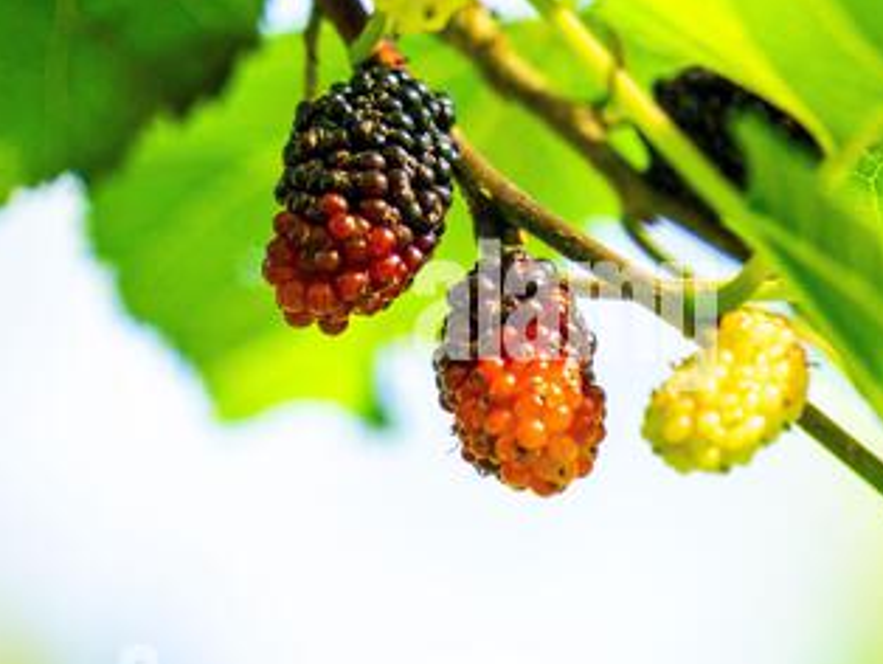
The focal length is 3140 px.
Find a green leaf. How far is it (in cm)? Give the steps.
Pixel: (229, 212)
Edges: (122, 291), (555, 139)
Span in the image = √((555 - 122)² + (291 - 139)²) = 459 px
Actual span ≈ 5.9 cm
Depth = focal length · actual span / span in the image = 3140 · 5.9 / 459 = 40.4 cm
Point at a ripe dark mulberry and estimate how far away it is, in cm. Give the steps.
Pixel: (361, 198)
Edges: (307, 324), (406, 71)
Span in the image = √((406 - 307)² + (324 - 71)²) = 272 px
Actual span ≈ 2.3 cm
Depth = focal length · actual span / span in the image = 3140 · 2.3 / 272 = 26.6 cm
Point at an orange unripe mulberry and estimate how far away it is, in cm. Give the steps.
Pixel: (521, 375)
Edges: (496, 265), (546, 493)
Span in the image = √((546 - 496)² + (493 - 265)²) = 233 px
Actual span ≈ 2.0 cm
Depth = focal length · actual span / span in the image = 3140 · 2.0 / 233 = 27.0 cm
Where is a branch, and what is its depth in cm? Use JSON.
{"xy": [816, 423], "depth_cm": 27.6}
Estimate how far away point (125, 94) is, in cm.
32.2
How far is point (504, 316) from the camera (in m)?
0.273
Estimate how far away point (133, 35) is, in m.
0.320
